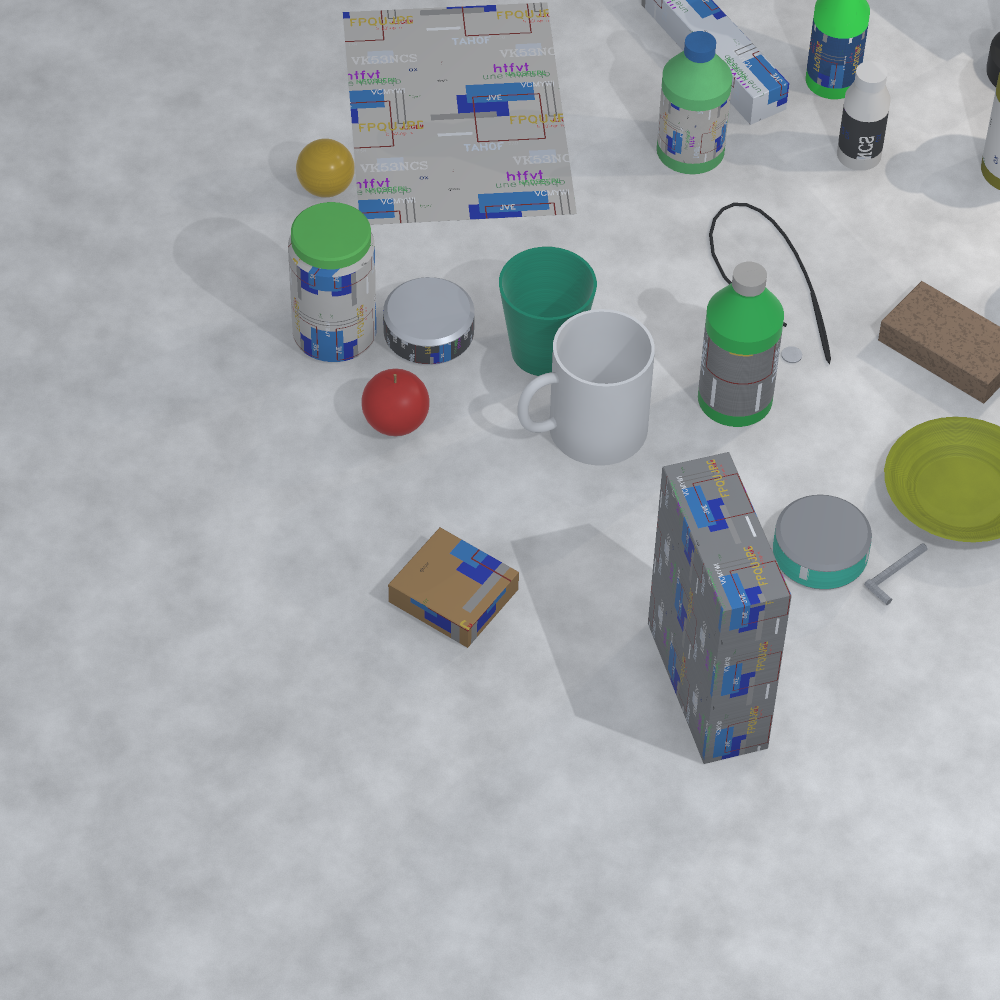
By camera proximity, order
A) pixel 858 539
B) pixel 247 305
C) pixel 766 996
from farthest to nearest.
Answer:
1. pixel 247 305
2. pixel 858 539
3. pixel 766 996

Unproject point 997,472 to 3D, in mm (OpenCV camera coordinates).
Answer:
(451, -25, 2829)

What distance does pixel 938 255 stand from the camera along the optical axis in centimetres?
299.8

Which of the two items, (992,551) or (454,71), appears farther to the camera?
(454,71)

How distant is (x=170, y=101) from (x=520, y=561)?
664mm

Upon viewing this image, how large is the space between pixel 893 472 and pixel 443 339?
0.430 m

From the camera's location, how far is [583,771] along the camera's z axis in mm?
2629

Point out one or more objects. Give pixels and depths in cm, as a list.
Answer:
- can (428, 320): 288.9 cm
- bottle (741, 349): 277.7 cm

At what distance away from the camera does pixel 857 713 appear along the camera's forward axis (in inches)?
105.13

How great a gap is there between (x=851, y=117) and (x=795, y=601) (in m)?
0.540

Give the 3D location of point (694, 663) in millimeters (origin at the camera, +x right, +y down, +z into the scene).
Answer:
(161, 136, 2589)

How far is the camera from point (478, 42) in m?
3.166

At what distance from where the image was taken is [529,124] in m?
3.096

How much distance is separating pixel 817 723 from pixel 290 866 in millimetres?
467

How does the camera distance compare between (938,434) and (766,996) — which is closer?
(766,996)

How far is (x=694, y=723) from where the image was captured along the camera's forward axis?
2.635m

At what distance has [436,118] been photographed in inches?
122.00

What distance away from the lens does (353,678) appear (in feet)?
8.804
